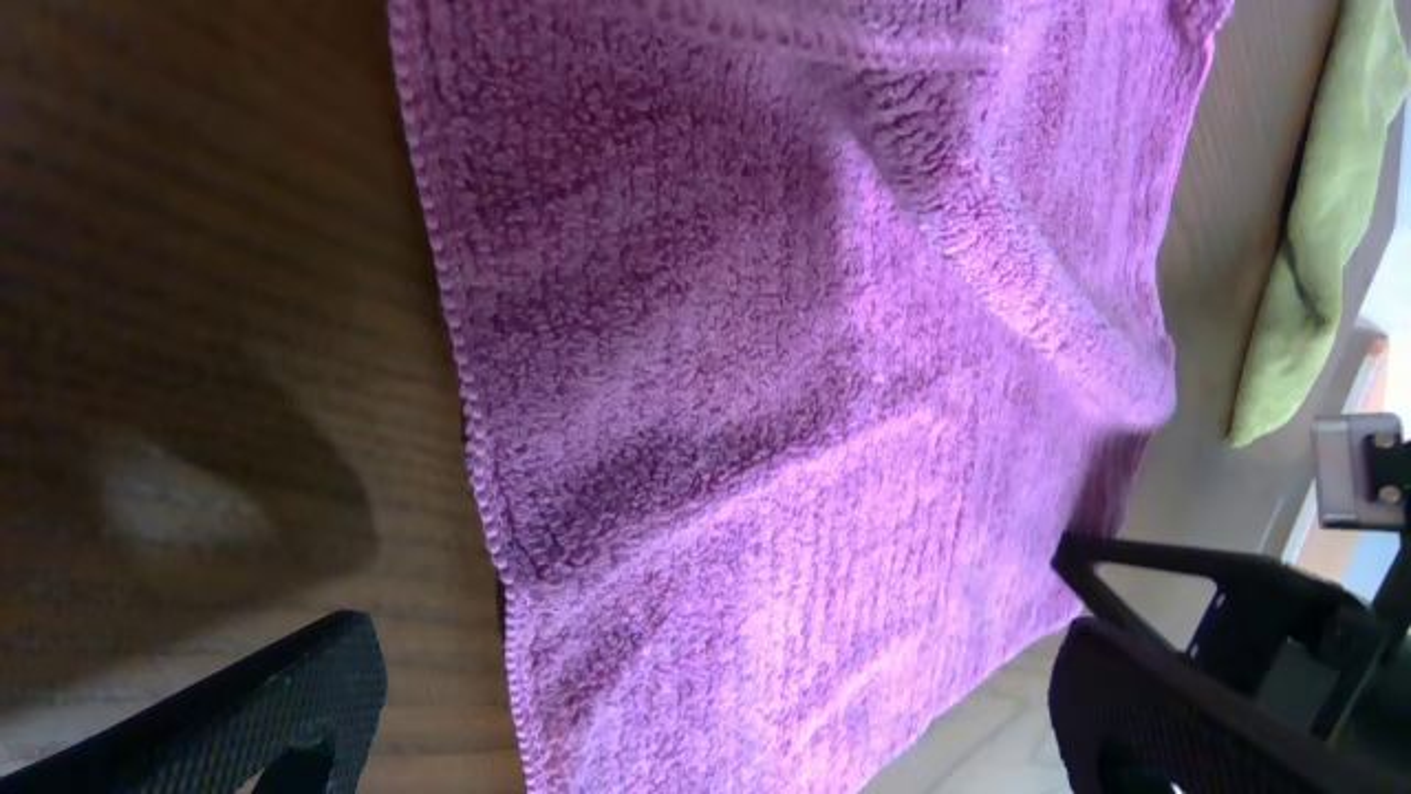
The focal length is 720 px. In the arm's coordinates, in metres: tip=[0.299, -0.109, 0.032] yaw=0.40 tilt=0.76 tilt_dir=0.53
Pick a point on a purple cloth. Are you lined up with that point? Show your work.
Purple cloth: at (796, 208)
Spot straight below the gripper: (540, 530)
Offset right in the image: about 0.063 m
Offset up in the image: about 0.051 m
Image right, in the arm's axes = (cos(yaw), sin(yaw)) = (cos(0.40), sin(0.40)) = (0.921, 0.389)
Image up, in the arm's axes = (-sin(yaw), cos(yaw)) = (-0.389, 0.921)
Move = offset right * image right + offset up * image up = 0.063 * (0.921, 0.389) + 0.051 * (-0.389, 0.921) = (0.038, 0.071) m
New position = tip + move = (0.299, -0.109) + (0.038, 0.071) = (0.337, -0.038) m
Length of the move = sqrt(0.038^2 + 0.071^2) = 0.081 m
Lined up (within 0.02 m)? 0.081 >= 0.02, so no
